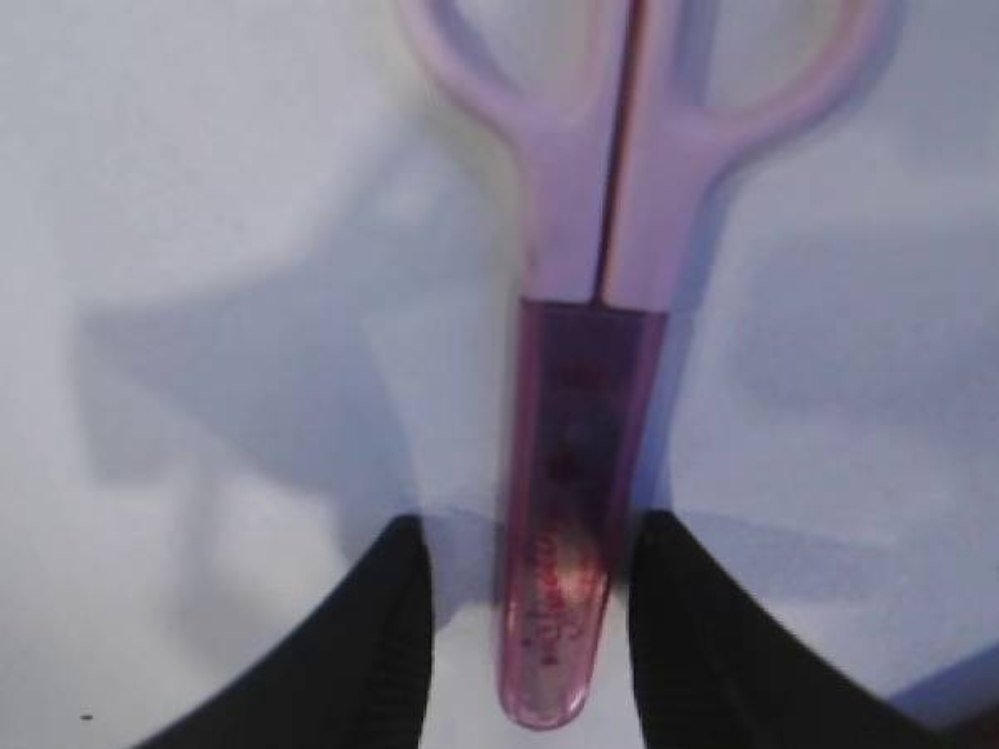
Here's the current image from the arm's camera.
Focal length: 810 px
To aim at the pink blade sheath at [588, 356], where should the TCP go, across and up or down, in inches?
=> 0.3 right, 1.3 up
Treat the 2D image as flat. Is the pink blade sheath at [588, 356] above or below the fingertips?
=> above
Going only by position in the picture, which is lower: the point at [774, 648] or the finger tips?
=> the point at [774, 648]
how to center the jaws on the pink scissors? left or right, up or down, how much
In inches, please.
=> 0.5 right, 2.2 up
